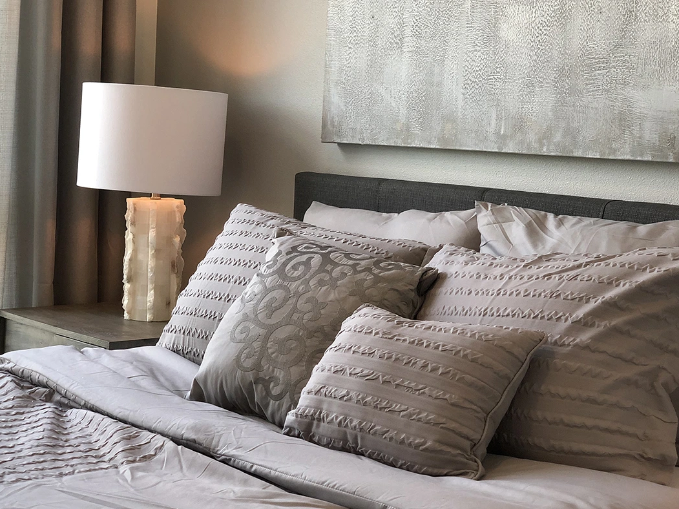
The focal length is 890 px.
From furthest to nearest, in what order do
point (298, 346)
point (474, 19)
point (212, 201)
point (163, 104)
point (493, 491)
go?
1. point (212, 201)
2. point (163, 104)
3. point (474, 19)
4. point (298, 346)
5. point (493, 491)

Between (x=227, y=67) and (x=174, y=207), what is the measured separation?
0.67m

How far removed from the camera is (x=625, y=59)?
2.12 m

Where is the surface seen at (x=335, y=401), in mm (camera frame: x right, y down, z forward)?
(-7, 255, 1555)

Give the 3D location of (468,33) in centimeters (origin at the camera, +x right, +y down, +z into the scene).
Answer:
(36, -62, 248)

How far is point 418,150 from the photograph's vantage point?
270 cm

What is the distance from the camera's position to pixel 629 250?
182cm

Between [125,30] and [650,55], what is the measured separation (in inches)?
83.7

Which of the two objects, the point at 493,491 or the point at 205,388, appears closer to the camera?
the point at 493,491

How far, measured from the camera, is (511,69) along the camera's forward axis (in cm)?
236

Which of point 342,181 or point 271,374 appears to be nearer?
point 271,374

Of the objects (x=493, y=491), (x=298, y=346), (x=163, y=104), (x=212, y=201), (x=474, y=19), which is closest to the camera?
(x=493, y=491)

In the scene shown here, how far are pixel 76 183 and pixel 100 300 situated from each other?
499mm

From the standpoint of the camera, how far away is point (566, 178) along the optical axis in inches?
91.4

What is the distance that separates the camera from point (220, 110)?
9.96ft

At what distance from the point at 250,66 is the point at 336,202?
2.63ft

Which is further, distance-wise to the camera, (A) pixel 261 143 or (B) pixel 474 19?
(A) pixel 261 143

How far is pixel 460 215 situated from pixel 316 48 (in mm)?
1051

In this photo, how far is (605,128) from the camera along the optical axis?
7.12 ft

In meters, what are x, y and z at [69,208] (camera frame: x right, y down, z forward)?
(-1.01, -0.17, 3.40)

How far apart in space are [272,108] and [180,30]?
0.68 meters

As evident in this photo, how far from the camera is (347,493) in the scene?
1342mm

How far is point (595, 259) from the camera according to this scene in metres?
1.67
